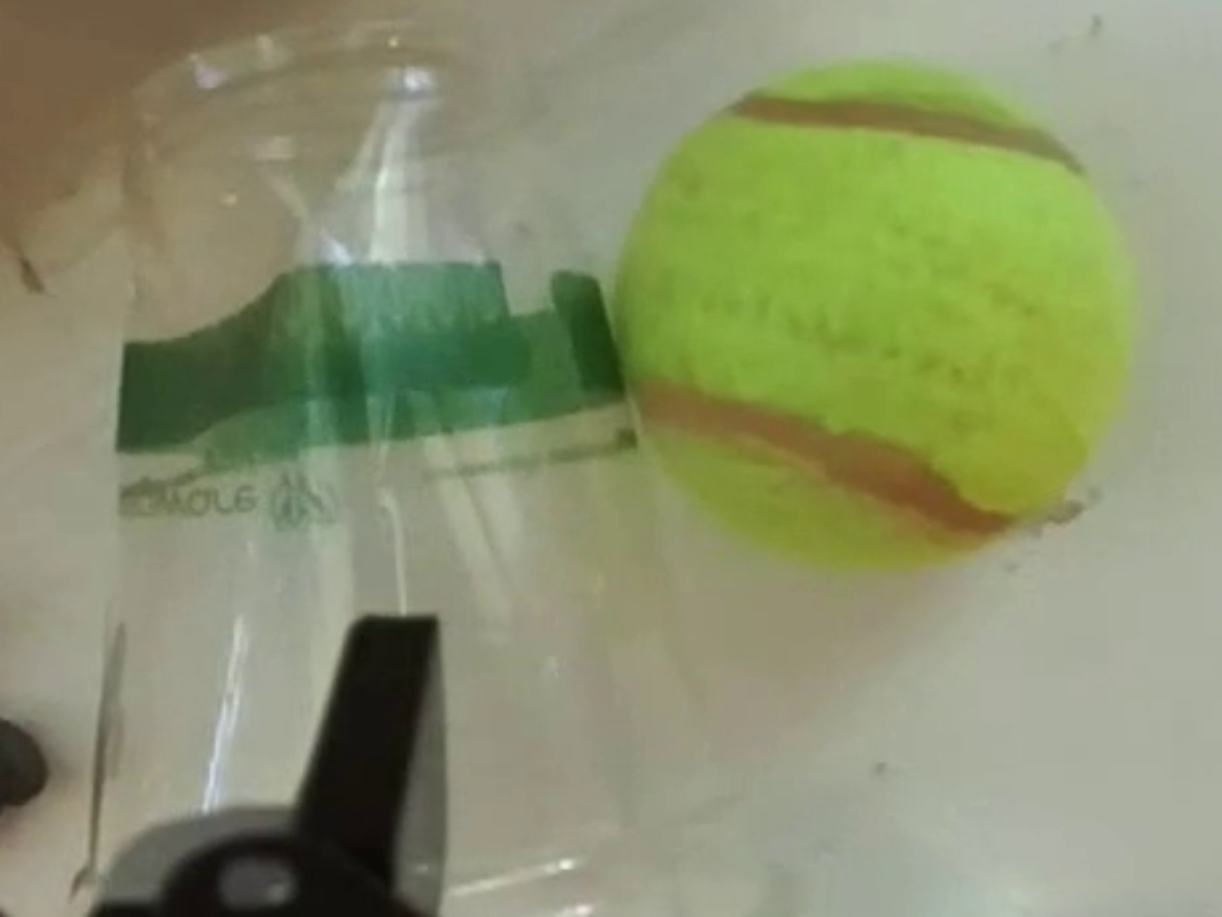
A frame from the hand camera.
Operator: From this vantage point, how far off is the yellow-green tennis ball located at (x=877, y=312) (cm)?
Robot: 21.0 cm
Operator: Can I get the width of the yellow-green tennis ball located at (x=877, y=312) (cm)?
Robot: 5.8 cm
